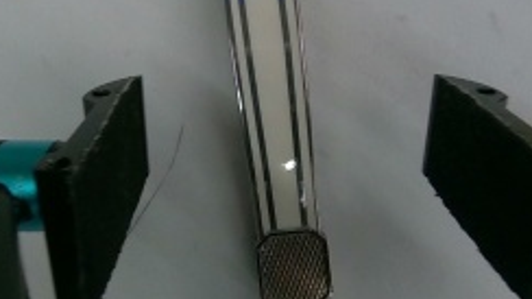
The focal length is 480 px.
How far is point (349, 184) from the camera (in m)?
0.118
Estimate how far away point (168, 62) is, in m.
0.126
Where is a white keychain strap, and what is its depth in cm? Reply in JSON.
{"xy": [267, 81], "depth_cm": 11.5}
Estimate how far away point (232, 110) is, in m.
0.123
